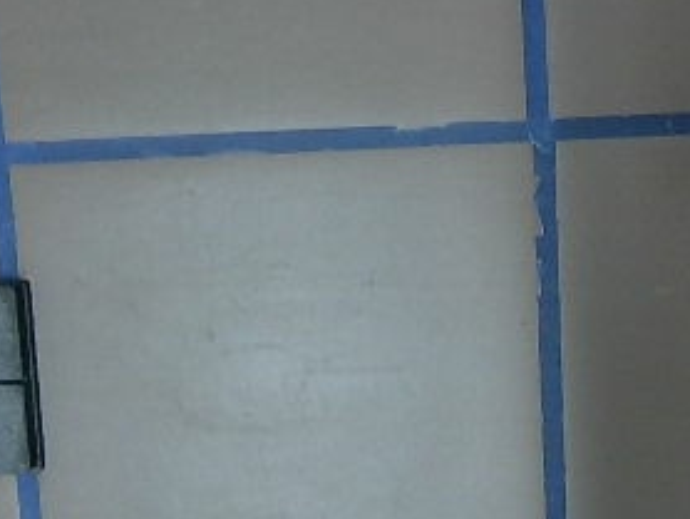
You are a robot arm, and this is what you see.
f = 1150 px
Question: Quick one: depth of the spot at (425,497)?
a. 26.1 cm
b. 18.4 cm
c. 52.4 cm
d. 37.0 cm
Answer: c

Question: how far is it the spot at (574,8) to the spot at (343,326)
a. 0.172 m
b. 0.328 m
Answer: a

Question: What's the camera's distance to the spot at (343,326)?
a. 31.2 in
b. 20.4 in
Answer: b

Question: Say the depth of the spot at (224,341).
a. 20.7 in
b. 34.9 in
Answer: a

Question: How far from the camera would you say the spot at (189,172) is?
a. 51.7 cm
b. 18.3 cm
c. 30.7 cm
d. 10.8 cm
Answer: a

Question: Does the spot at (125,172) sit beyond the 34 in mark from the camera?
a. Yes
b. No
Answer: b

